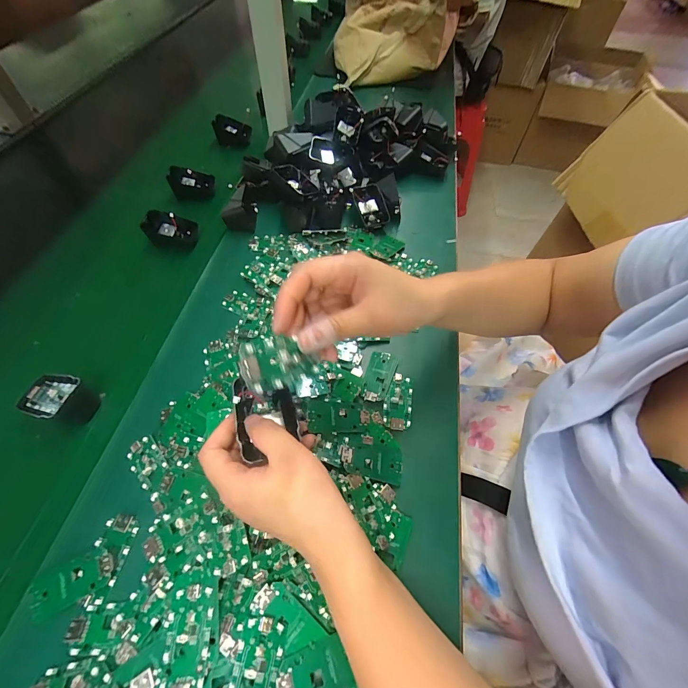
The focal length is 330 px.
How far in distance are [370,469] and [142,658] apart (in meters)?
0.212

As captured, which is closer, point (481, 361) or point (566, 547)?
point (566, 547)

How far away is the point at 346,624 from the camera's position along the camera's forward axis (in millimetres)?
195

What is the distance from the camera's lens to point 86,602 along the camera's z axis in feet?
0.856

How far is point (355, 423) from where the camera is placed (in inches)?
13.19

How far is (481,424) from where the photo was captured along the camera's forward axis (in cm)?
38.3

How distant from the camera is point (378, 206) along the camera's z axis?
516mm

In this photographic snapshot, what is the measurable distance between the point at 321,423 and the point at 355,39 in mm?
902

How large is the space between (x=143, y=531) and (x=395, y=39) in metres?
1.029

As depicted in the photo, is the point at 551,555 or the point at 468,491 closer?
the point at 551,555

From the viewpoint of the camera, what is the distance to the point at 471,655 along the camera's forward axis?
29.7 centimetres

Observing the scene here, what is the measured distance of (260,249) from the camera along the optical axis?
0.482m

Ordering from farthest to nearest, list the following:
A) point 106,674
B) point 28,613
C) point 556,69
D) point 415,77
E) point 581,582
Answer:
point 556,69 > point 415,77 > point 28,613 > point 106,674 > point 581,582

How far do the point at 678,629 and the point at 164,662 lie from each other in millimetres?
297

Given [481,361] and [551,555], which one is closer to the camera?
[551,555]

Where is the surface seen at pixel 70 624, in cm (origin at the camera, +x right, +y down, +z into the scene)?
(-20.7, 21.2, 25.0)

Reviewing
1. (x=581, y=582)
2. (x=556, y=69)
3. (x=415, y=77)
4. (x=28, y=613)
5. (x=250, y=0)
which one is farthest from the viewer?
(x=556, y=69)

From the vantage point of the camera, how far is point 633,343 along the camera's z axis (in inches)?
8.31

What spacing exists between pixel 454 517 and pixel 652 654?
185 millimetres

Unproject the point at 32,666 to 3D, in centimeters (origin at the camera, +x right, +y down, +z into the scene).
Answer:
(-22.8, 23.6, 24.2)

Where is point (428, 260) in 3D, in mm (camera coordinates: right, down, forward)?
(121, -120, 476)

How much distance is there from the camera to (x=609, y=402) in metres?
0.200

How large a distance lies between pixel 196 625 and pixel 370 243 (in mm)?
451
